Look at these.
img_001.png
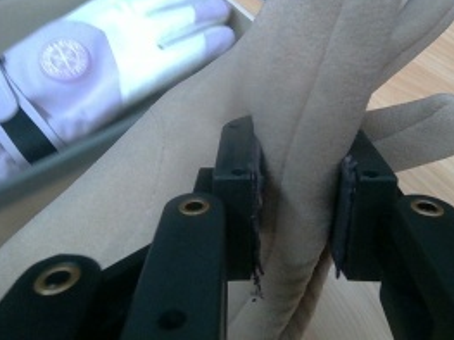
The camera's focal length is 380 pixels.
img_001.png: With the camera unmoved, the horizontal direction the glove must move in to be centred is left.
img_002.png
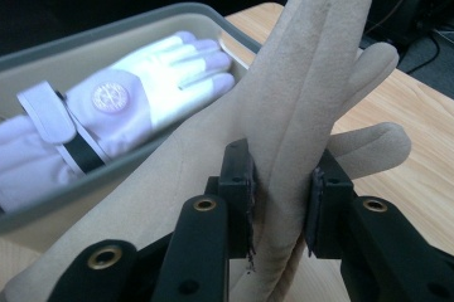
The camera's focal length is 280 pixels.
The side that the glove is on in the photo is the right.
